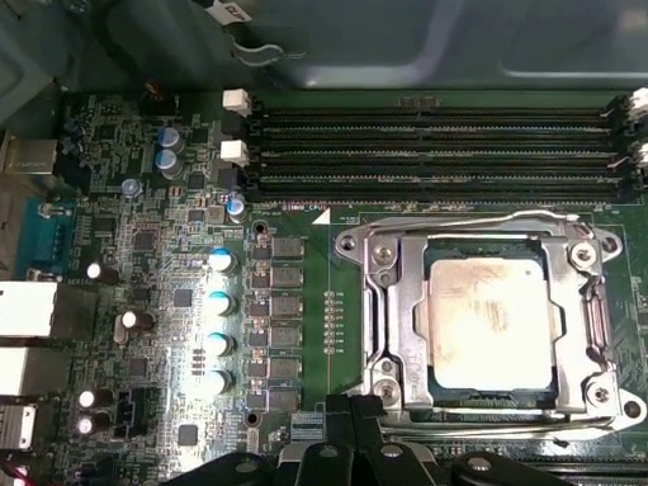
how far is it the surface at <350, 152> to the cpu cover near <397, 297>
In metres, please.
About 0.057 m

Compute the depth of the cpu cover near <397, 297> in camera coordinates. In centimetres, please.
About 17.3 cm

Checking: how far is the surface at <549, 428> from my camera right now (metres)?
About 0.167 m

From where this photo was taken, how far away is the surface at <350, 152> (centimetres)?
About 19.0 cm

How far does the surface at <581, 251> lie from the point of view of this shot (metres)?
About 0.176 m

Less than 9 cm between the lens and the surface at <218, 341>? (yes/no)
No

